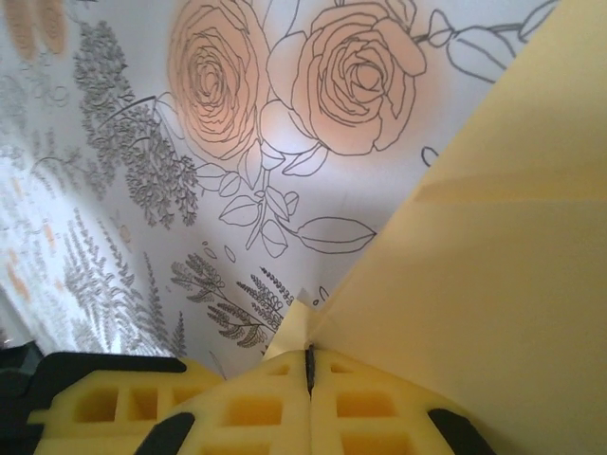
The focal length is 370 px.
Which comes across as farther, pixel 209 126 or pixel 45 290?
pixel 45 290

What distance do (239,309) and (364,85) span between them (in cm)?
7.5

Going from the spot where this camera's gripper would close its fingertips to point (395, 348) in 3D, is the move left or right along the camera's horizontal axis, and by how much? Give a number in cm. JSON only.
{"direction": "right", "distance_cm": 1.7}

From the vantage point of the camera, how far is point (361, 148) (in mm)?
69

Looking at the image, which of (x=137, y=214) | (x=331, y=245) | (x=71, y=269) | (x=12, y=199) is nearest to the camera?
(x=331, y=245)

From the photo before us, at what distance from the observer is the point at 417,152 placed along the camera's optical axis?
0.062 m

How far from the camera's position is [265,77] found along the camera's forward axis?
0.261 ft

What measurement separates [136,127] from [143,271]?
61 mm

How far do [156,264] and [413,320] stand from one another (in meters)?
0.107

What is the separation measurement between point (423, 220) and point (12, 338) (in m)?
0.675

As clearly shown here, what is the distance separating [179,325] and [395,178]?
11.2 centimetres

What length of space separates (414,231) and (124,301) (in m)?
0.161

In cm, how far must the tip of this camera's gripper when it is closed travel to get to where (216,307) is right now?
4.2

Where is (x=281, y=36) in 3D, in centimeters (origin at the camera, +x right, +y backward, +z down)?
(-0.5, -7.4, -3.8)

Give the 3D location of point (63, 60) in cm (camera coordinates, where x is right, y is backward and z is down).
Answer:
(-9.9, -14.8, -6.8)

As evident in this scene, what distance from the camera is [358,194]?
0.072 m

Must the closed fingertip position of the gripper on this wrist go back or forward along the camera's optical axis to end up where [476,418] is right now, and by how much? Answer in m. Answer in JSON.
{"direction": "back", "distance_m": 0.028}

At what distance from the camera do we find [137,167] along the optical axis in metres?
0.131

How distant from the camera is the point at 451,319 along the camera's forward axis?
2.53 inches

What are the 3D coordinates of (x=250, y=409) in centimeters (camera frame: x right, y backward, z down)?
(-1.1, -7.1, 3.5)

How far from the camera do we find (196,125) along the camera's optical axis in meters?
0.101

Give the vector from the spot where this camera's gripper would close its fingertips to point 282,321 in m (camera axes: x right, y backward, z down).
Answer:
(-0.008, -0.006, -0.010)

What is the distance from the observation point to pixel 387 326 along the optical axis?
0.074m

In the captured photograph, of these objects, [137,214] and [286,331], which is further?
[137,214]

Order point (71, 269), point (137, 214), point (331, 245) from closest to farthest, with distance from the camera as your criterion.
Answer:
point (331, 245), point (137, 214), point (71, 269)

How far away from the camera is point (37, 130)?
0.197 metres

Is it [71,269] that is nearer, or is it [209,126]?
[209,126]
